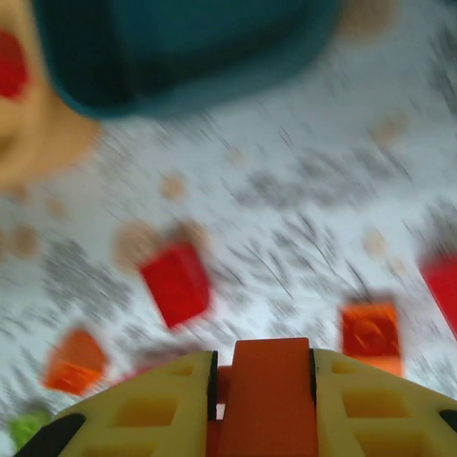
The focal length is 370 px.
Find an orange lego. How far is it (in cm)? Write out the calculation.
Pixel: (370, 332)
Opposite edges: (342, 341), (398, 337)
Size in pixels = √((398 - 342)² + (341 - 337)²) = 56 px
Physical size ≈ 2.9 cm
Depth = focal length × physical size / size in pixels = 370 × 2.9 / 56 = 19.2 cm
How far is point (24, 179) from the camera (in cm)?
26.0
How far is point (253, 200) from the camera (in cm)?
23.4
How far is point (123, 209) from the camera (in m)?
0.264
